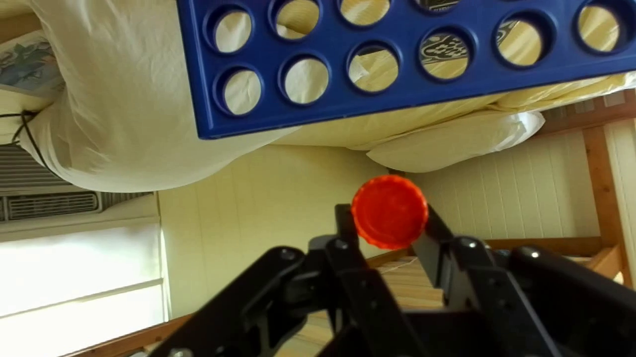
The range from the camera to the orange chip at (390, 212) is 15 cm.
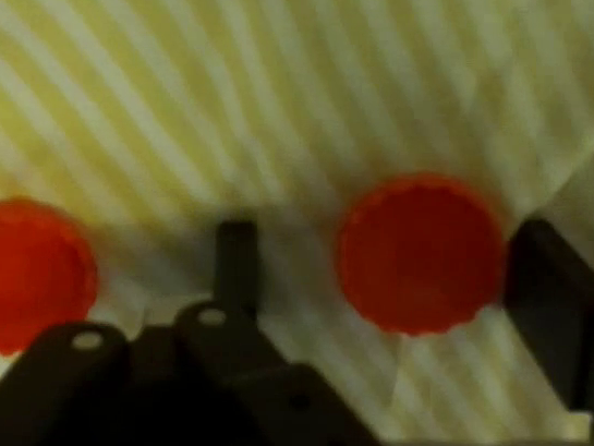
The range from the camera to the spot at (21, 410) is 10 cm.
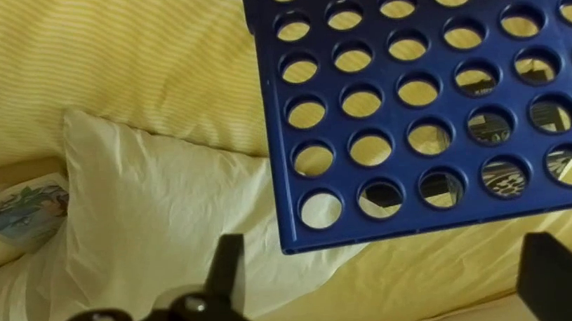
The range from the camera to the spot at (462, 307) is 156 cm.
